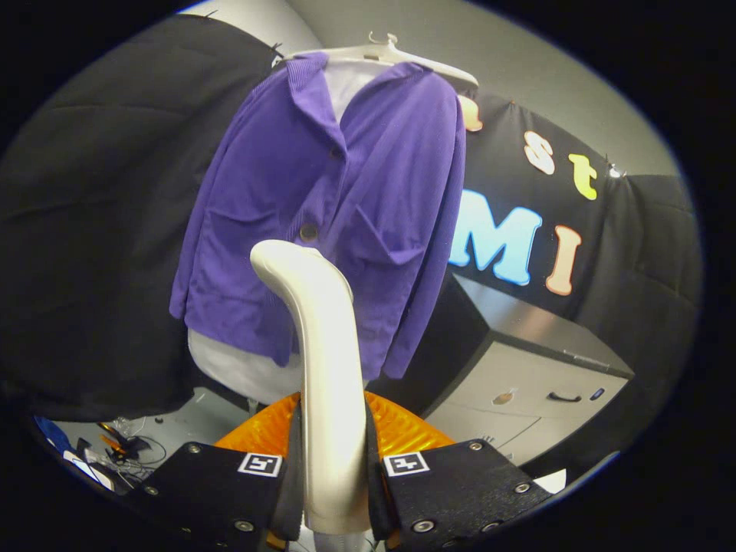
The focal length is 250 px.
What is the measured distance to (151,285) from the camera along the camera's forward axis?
63.7 centimetres

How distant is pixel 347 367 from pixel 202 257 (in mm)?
318

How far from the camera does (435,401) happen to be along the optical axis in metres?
0.325

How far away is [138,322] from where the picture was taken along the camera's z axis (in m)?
0.613

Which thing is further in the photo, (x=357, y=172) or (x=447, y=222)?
(x=447, y=222)

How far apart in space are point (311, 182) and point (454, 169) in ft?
0.643

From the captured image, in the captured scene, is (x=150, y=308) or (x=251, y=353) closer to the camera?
(x=251, y=353)

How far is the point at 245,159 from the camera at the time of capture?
28.6cm

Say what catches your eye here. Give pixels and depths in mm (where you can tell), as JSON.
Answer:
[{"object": "garment steamer", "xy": [318, 368], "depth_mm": 107}, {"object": "grey cabinet", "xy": [525, 376], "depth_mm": 291}, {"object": "white hanger", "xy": [387, 57]}, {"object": "purple jacket", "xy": [326, 222], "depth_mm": 280}]

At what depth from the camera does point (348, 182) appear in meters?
0.277

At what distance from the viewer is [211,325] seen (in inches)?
12.72

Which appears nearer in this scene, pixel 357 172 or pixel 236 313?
pixel 357 172

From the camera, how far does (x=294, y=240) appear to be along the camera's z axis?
11.27 inches

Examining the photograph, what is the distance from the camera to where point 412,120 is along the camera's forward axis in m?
0.272

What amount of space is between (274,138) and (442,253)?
0.291m

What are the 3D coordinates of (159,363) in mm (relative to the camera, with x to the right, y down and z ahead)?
(-866, 425, 729)

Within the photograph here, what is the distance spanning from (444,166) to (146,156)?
83.9 cm

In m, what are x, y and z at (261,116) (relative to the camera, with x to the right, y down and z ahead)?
(-0.142, -0.269, 0.270)
